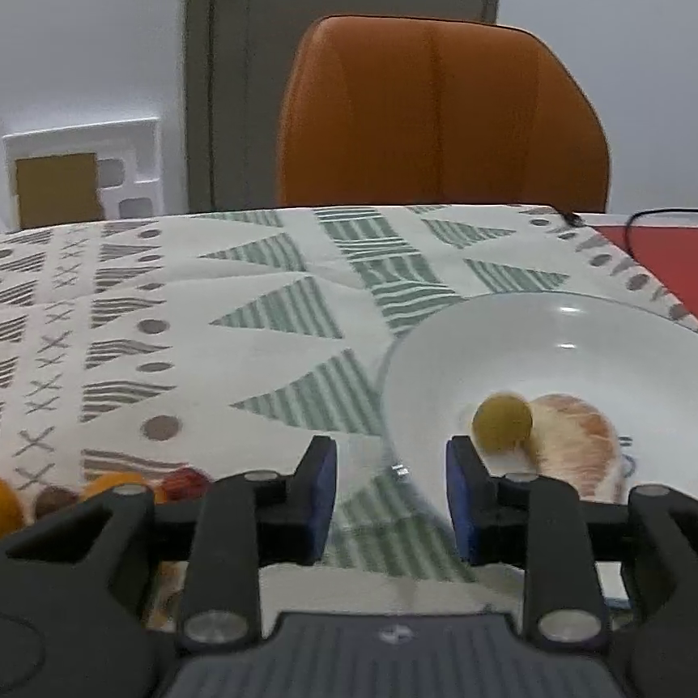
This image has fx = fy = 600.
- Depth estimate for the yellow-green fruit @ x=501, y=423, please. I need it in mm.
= 264
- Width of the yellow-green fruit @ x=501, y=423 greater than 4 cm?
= no
